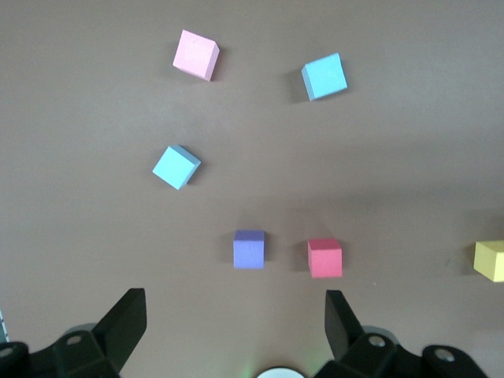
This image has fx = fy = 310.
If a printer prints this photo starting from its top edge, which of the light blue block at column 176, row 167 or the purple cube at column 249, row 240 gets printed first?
The light blue block.

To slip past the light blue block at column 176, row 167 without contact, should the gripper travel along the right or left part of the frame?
Right.

